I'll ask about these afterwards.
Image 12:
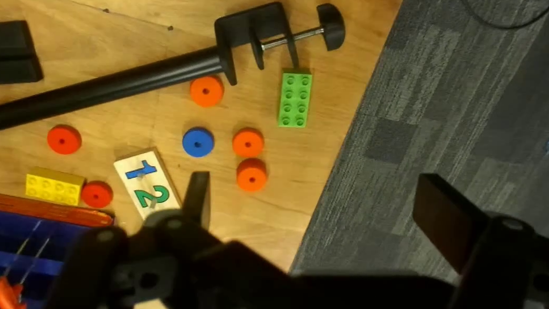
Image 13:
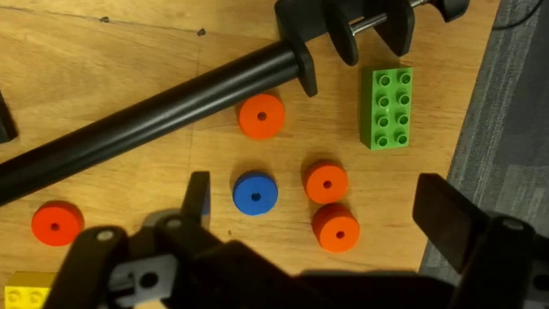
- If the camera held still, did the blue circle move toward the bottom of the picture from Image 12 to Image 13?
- Yes.
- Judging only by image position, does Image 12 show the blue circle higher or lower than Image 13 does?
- Higher.
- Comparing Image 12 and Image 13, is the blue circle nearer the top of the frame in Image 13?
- No.
